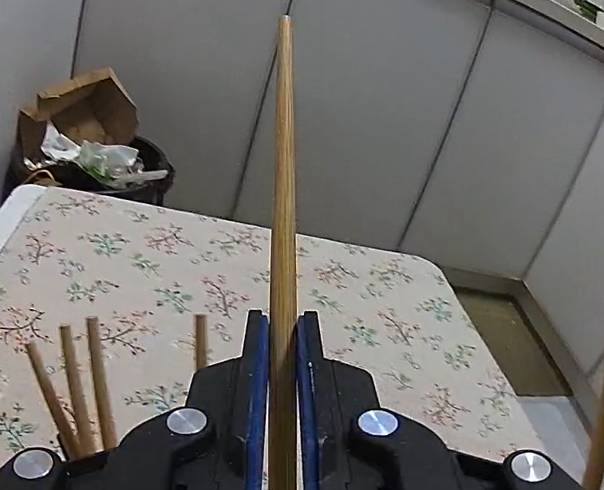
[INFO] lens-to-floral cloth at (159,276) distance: 501 mm.
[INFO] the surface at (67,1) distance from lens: 733 mm.
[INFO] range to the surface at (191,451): 75 mm.
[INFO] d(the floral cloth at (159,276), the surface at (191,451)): 445 mm.
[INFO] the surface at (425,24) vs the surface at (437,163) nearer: The surface at (425,24).
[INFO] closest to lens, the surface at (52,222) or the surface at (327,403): The surface at (327,403).
